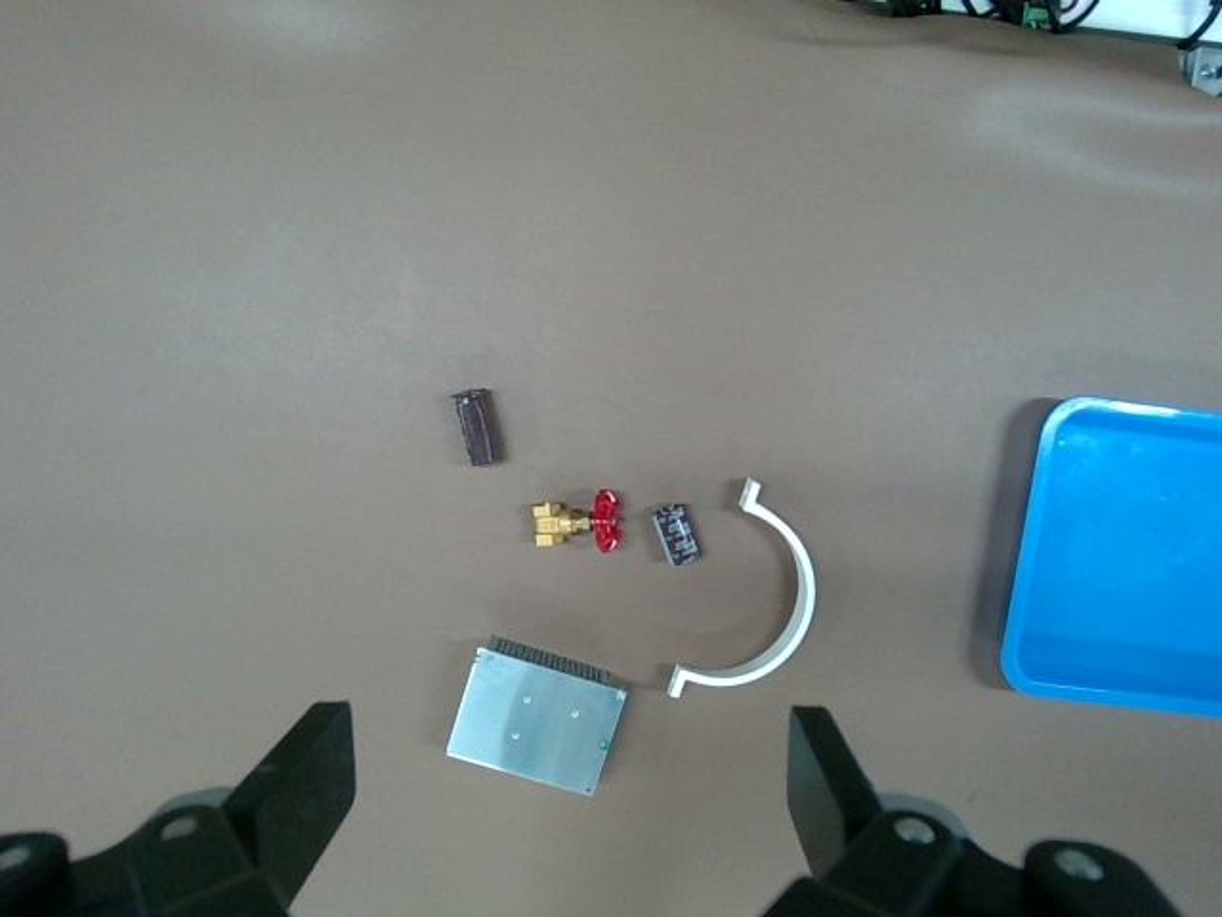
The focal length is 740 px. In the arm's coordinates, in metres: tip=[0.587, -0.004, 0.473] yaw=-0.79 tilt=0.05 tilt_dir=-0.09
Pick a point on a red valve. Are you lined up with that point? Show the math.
Red valve: pixel (604, 520)
Spot straight below the gripper: (584, 510)
Gap right in the picture ≈ 0.016 m
Gap up in the picture ≈ -0.005 m
Picture right, in the arm's axes = (cos(yaw), sin(yaw)) = (cos(-0.79), sin(-0.79)) = (0.704, -0.710)
Picture up, in the arm's axes = (-sin(yaw), cos(yaw)) = (0.710, 0.704)
Move = gap right · picture right + gap up · picture up = 0.016 · (0.704, -0.710) + (-0.005) · (0.710, 0.704) = (0.008, -0.015) m
Goal = tip + move = (0.587, -0.004) + (0.008, -0.015) = (0.595, -0.019) m
Length of the move = √(0.008² + (-0.015)²) = 0.017 m
Lined up (within 0.02 m)? 0.017 < 0.02, so yes
